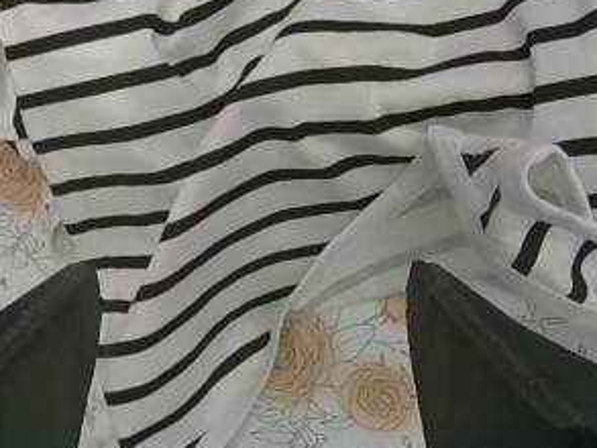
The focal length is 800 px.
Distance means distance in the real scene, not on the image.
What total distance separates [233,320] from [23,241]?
110mm

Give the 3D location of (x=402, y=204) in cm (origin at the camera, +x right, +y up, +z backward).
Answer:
(3.7, 0.7, -29.4)

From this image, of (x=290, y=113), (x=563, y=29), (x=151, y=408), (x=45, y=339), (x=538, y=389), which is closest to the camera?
(x=538, y=389)

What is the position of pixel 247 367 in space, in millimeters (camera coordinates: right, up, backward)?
(-21, -58, -328)

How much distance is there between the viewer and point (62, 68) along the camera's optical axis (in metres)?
0.28

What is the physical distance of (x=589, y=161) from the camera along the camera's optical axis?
242mm

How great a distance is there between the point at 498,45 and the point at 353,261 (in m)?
0.10

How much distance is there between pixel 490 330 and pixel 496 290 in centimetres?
20.5

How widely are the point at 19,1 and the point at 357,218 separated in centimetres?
14.7

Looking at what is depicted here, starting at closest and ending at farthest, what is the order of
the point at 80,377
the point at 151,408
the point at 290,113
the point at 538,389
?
the point at 538,389
the point at 80,377
the point at 290,113
the point at 151,408

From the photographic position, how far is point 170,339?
0.989 ft

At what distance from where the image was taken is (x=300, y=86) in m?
0.27

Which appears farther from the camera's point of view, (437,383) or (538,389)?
(437,383)

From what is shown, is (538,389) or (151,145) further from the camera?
(151,145)

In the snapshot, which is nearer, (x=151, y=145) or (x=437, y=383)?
(x=437, y=383)

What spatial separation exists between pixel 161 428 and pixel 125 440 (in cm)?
1.5

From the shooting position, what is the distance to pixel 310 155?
11.14 inches

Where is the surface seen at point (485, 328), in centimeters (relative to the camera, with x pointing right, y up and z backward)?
(2.5, -1.4, -10.9)

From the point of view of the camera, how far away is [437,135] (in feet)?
0.83

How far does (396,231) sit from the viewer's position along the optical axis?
30.0 centimetres

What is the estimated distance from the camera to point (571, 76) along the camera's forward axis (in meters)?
0.24

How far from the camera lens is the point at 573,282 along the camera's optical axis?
0.763 feet

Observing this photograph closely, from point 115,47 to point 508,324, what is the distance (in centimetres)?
20.2
